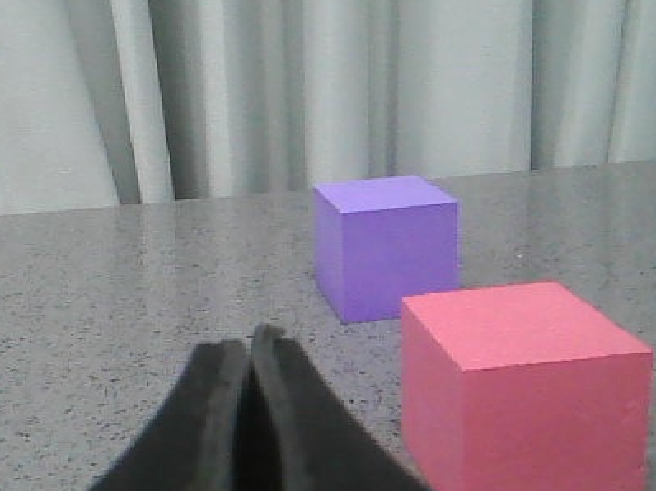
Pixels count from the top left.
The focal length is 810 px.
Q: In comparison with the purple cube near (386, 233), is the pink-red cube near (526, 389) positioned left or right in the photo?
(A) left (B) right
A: (B)
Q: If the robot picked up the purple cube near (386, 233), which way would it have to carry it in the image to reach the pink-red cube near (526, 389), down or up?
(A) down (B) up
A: (A)
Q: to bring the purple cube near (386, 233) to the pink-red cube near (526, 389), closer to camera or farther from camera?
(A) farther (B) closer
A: (B)
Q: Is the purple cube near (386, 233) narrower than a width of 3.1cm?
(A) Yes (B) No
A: (B)
